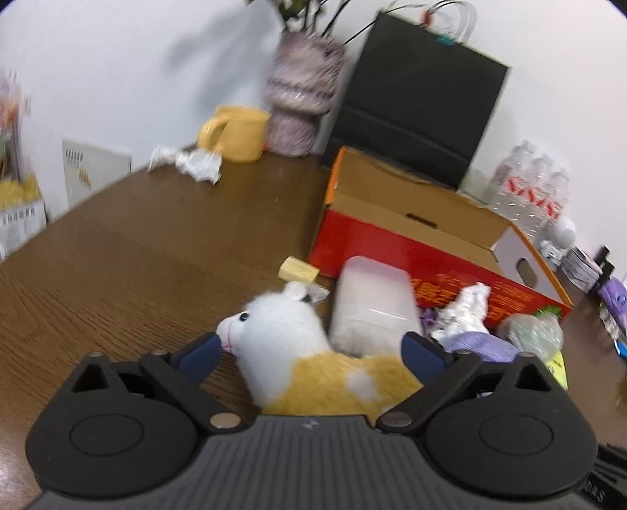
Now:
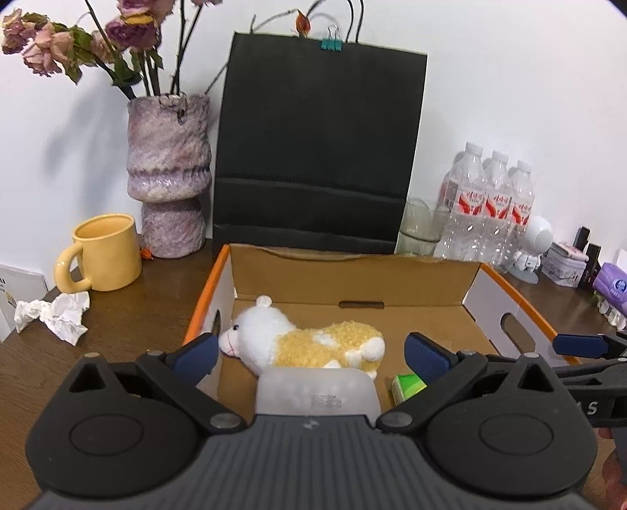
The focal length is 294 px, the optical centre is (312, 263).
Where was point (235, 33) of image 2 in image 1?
[380, 12]
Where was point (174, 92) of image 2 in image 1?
[325, 36]
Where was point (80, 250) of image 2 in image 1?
[223, 124]
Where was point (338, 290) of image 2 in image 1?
[408, 204]
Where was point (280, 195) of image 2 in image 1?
[384, 131]
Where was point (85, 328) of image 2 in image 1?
[220, 176]
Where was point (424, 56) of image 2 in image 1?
[506, 68]
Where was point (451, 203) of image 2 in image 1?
[502, 180]
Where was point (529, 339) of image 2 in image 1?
[534, 279]
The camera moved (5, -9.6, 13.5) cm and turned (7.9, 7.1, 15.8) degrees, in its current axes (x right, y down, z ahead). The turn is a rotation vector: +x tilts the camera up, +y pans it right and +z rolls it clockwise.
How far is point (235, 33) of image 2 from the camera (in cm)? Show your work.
Match in image 1: (380, 12)
Lens distortion: too large to triangulate
Depth by eye ≈ 28.0 cm
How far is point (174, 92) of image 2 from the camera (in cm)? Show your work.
Match in image 1: (325, 36)
Lens distortion: too large to triangulate
Depth by eye ≈ 30.6 cm
